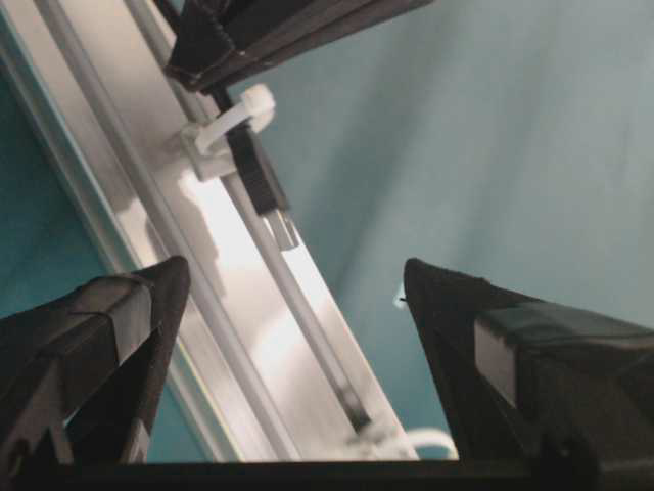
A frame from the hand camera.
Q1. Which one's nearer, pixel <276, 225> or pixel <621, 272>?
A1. pixel <276, 225>

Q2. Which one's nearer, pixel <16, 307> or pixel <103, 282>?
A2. pixel <103, 282>

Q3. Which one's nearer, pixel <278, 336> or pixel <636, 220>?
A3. pixel <278, 336>

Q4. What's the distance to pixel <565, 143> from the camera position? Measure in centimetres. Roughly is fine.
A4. 37 centimetres

